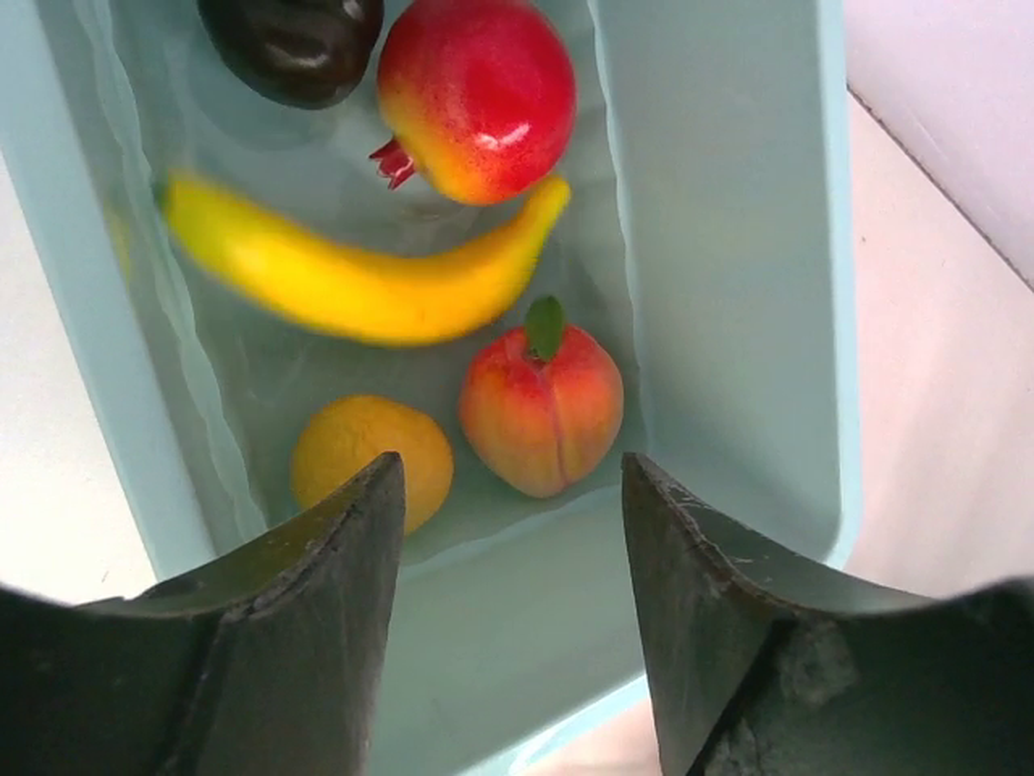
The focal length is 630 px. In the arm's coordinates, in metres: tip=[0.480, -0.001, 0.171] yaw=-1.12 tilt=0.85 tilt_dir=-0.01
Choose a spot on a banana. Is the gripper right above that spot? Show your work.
Banana: pixel (357, 283)
Where the gripper would land: (381, 399)
Error right in the image ~ -0.014 m
Error up in the image ~ 0.046 m
Image right, in the arm's axes = (cos(yaw), sin(yaw)) = (cos(-1.12), sin(-1.12)) = (0.436, -0.900)
Image up, in the arm's axes = (-sin(yaw), cos(yaw)) = (0.900, 0.436)
Move = error right * image right + error up * image up = -0.014 * (0.436, -0.900) + 0.046 * (0.900, 0.436) = (0.035, 0.033) m
New position = tip + move = (0.480, -0.001) + (0.035, 0.033) = (0.515, 0.032) m
Distance to move = sqrt(0.035**2 + 0.033**2) = 0.048 m
Lined up (within 0.02 m)? 0.048 >= 0.02, so no
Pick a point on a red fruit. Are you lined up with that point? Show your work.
Red fruit: pixel (477, 97)
Where the gripper would land: (381, 399)
Error right in the image ~ 0.025 m
Error up in the image ~ 0.109 m
Image right, in the arm's axes = (cos(yaw), sin(yaw)) = (cos(-1.12), sin(-1.12)) = (0.436, -0.900)
Image up, in the arm's axes = (-sin(yaw), cos(yaw)) = (0.900, 0.436)
Move = error right * image right + error up * image up = 0.025 * (0.436, -0.900) + 0.109 * (0.900, 0.436) = (0.109, 0.025) m
New position = tip + move = (0.480, -0.001) + (0.109, 0.025) = (0.589, 0.024) m
Distance to move = sqrt(0.109**2 + 0.025**2) = 0.112 m
Lined up (within 0.02 m)? 0.112 >= 0.02, so no
